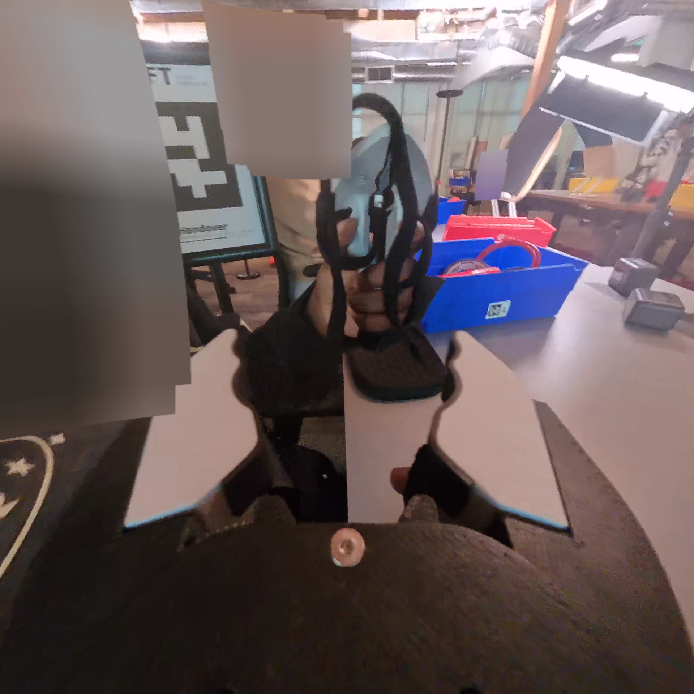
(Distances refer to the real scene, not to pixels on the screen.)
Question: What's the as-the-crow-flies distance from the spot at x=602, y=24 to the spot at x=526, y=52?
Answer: Just about 98.6 centimeters.

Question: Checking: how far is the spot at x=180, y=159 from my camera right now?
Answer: The camera is 46.7 centimeters from the spot at x=180, y=159.

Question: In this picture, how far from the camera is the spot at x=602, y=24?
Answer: The camera is 383.2 centimeters from the spot at x=602, y=24.

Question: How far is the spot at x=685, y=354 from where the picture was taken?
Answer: 43.4 centimeters.

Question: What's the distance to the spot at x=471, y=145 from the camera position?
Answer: 350.7 centimeters from the camera.

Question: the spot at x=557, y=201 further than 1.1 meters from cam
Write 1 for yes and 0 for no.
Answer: 1

